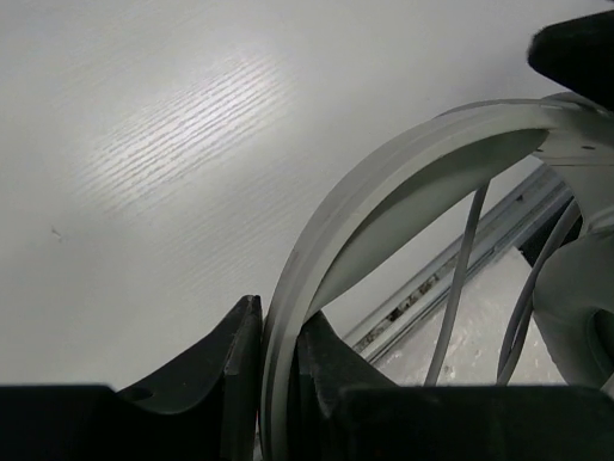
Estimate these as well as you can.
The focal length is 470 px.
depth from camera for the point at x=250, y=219 35.4 cm
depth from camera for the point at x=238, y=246 34.7 cm
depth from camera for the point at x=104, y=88 34.1 cm
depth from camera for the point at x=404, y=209 12.5 cm
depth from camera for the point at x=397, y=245 12.8 cm
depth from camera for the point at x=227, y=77 37.0 cm
